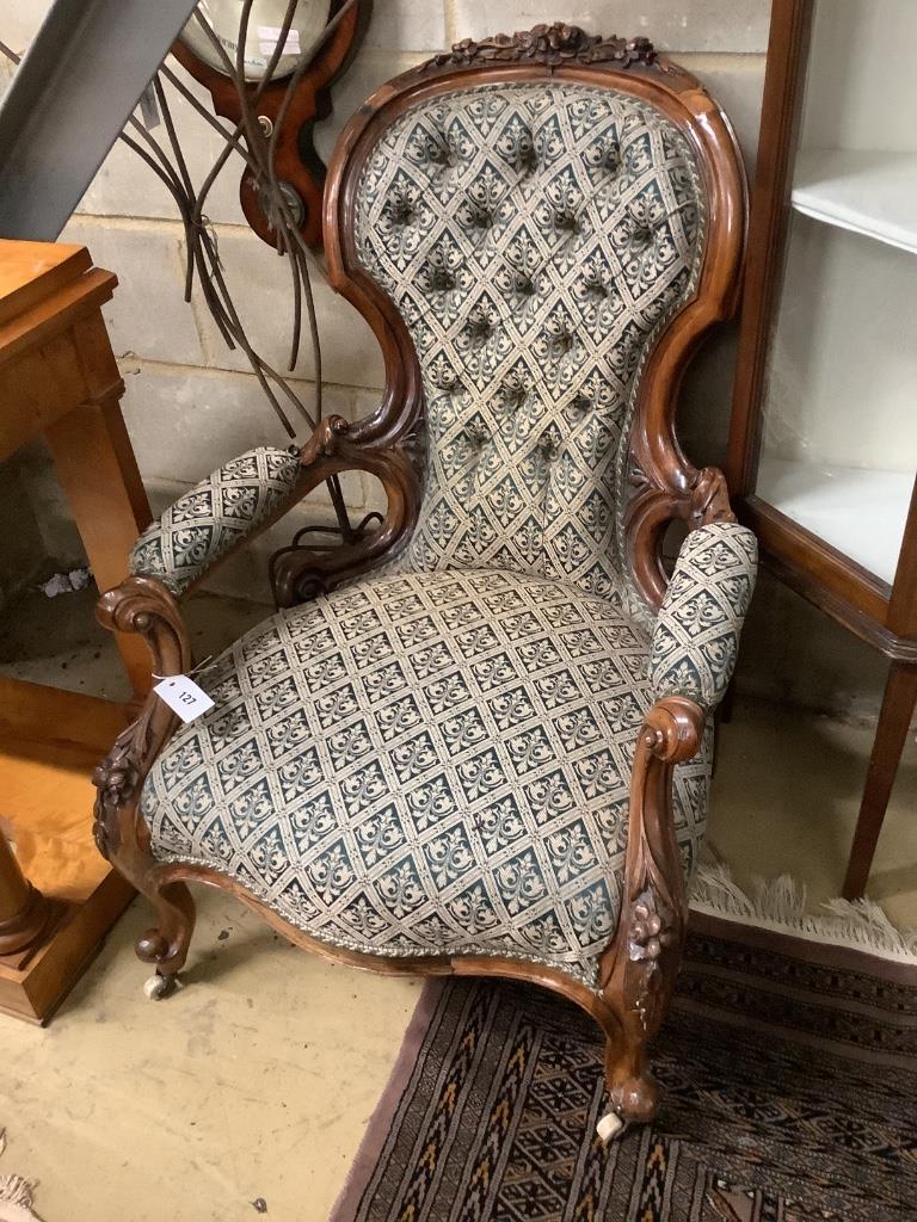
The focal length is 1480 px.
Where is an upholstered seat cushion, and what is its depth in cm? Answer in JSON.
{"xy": [425, 765], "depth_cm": 154.0}
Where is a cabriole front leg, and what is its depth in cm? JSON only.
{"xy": [647, 915], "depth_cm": 144.6}
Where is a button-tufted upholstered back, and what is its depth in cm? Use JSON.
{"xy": [528, 307], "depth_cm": 174.5}
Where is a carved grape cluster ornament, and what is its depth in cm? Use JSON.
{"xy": [552, 48], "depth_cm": 166.1}
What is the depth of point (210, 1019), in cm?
181.3
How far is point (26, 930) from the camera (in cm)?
179.8
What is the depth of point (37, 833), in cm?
196.6
